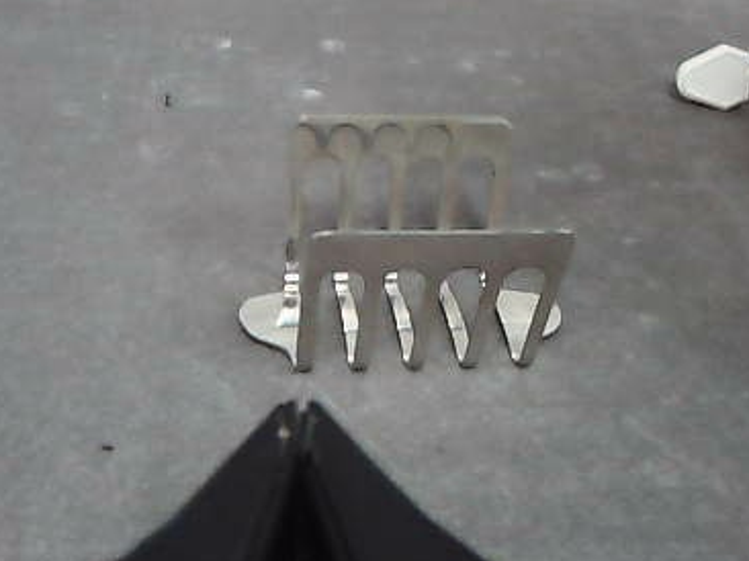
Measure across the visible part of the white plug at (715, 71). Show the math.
True span: about 3.4 cm
Edge pixels: (715, 46), (715, 107)
Apparent span = 107 - 46 = 61 px
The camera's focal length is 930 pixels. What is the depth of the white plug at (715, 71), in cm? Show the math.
Depth = focal length * true span / apparent span = 930 * 3.4 / 61 = 51.8 cm
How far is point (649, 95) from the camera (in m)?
0.514
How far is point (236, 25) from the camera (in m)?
0.578
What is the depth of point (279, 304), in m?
0.338
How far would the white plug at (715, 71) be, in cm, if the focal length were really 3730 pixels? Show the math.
Depth = focal length * true span / apparent span = 3730 * 3.4 / 61 = 207.9 cm
